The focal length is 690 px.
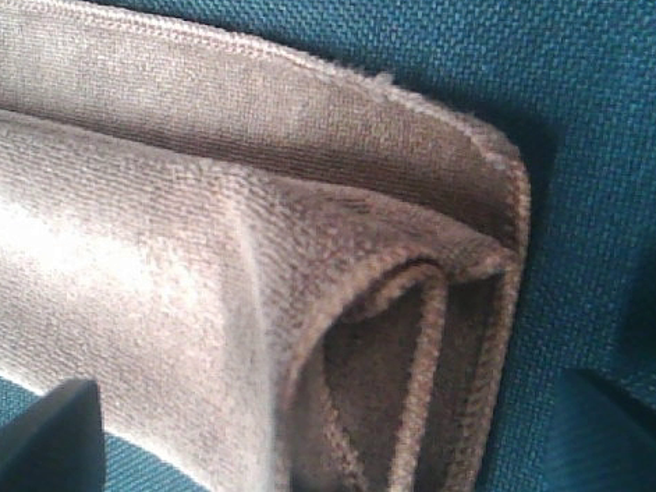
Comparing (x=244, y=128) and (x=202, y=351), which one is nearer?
(x=202, y=351)

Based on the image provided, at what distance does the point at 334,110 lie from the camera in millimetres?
159

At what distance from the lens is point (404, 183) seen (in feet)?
0.500

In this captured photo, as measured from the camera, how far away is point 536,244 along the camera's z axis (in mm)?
150

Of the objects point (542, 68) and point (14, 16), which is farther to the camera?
point (14, 16)

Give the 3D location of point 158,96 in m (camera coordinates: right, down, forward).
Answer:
(-0.044, -0.039, 0.182)

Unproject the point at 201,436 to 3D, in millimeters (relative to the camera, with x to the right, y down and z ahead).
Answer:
(-25, 38, 139)

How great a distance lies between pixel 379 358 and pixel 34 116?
0.131 m

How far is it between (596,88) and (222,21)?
0.297 ft

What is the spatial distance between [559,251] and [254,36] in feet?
0.284

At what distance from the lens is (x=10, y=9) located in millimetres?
201

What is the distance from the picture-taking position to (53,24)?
7.67 inches

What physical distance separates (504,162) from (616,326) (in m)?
0.041

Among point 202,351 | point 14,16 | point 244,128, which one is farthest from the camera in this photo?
point 14,16

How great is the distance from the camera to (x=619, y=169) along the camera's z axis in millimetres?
141

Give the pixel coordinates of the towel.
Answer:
[194,254]

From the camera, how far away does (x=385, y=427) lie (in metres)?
0.127

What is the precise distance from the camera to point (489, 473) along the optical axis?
0.161 m
